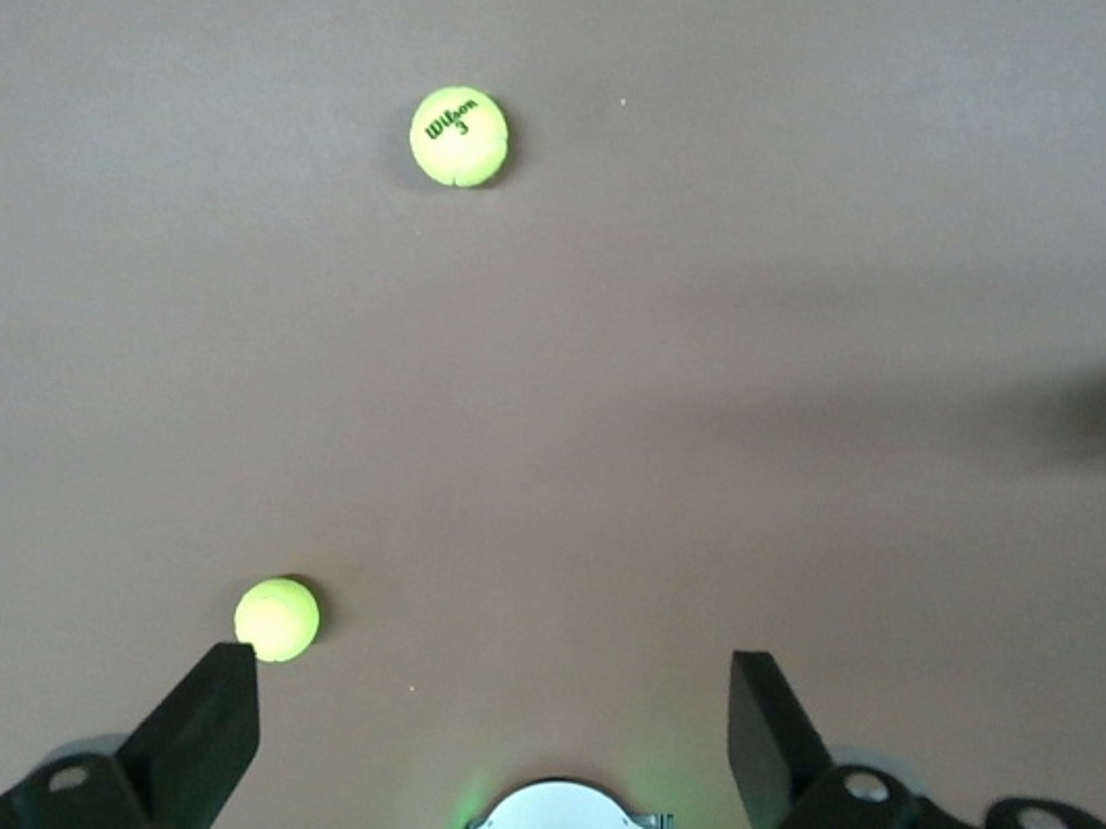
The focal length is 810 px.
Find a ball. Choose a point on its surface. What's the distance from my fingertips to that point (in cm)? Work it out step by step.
Where the fingertips would meet: pixel (494, 696), depth ≈ 16.4 cm
Ball: pixel (458, 129), depth ≈ 54.8 cm
Ahead = object depth - fingertip depth = 54.8 - 16.4 = 38.4 cm
Right of the fingertips ≈ -4.9 cm
Down from the fingertips ≈ -24.2 cm
Straight-line distance = √(ahead² + right² + down²) = √(38.4² + (-4.9)² + (-24.2)²) = 45.7 cm
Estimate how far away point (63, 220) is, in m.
0.63
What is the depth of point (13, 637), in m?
0.72
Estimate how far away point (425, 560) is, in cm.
69.0
